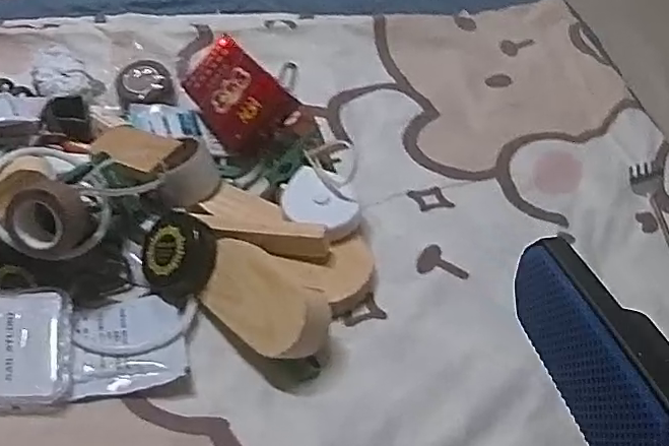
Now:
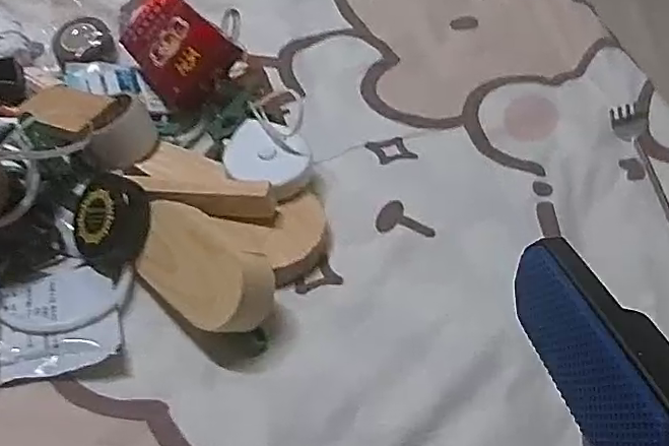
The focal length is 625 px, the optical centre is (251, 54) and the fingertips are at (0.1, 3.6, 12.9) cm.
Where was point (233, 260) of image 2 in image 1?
[295, 294]
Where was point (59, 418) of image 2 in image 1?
[129, 431]
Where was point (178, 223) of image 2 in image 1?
[242, 259]
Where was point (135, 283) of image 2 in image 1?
[199, 313]
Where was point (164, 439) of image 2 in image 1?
out of view
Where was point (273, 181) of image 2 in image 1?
[327, 224]
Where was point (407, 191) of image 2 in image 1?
[445, 237]
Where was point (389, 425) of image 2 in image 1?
[424, 443]
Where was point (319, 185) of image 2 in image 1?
[366, 229]
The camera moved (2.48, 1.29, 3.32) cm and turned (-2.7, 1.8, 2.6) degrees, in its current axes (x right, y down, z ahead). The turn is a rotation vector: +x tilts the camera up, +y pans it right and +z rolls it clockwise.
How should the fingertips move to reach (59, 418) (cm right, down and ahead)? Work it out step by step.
In image 1: (129, 431)
Lens distortion: too large to triangulate
Estimated depth ≈ 23.4 cm
Right of the camera ≈ -8.5 cm
Down from the camera ≈ 16.1 cm
Offset = (right, down, depth) - fingertips = (-8.5, 16.1, 23.4) - (0.1, 3.6, 12.9) = (-8.6, 12.5, 10.5) cm
Would the fingertips close on that exact spot? no
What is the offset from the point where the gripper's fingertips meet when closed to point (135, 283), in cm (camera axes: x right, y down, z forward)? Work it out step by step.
In image 1: (199, 313)
Lens distortion: too large to triangulate
Estimated depth ≈ 28.3 cm
Right of the camera ≈ -5.6 cm
Down from the camera ≈ 11.0 cm
Offset = (right, down, depth) - fingertips = (-5.6, 11.0, 28.3) - (0.1, 3.6, 12.9) = (-5.7, 7.4, 15.4) cm
Would the fingertips close on that exact spot? no
